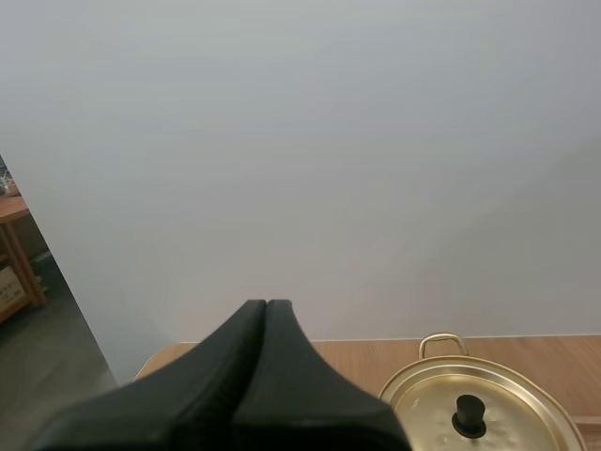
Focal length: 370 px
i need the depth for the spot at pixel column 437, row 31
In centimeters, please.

around 37.1 cm

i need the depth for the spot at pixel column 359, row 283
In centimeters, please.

around 51.2 cm

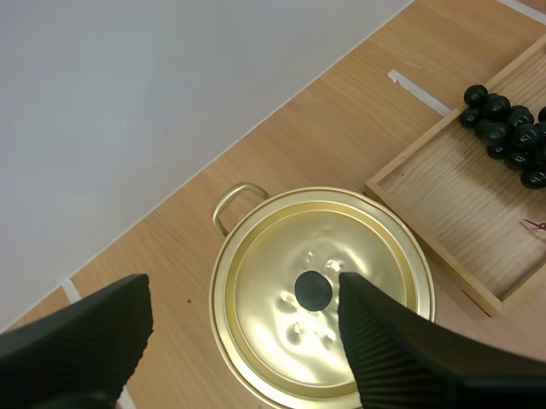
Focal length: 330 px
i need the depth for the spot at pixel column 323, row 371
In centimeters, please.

around 23.9 cm

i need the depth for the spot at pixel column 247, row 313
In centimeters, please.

around 26.4 cm

